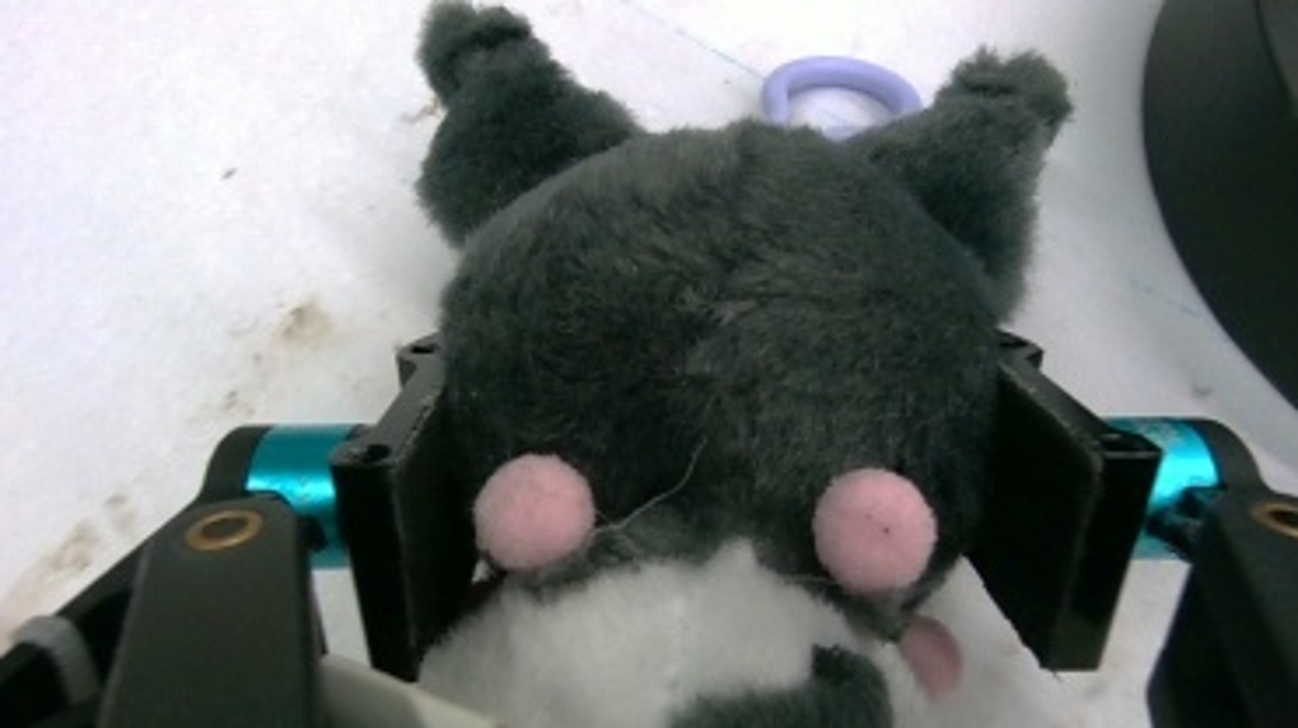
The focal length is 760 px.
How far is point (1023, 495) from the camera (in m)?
0.081
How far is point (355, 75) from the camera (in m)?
0.151
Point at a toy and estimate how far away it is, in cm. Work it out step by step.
Position in the image: (729, 295)
Edge pixels: (447, 414), (984, 463)
Size in pixels = √((984 − 447)² + (463 − 414)²) = 539 px
Physical size ≈ 5.8 cm
Distance from the camera = focal length × physical size ÷ size in pixels = 760 × 5.8 ÷ 539 = 8.2 cm
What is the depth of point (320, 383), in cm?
12.8
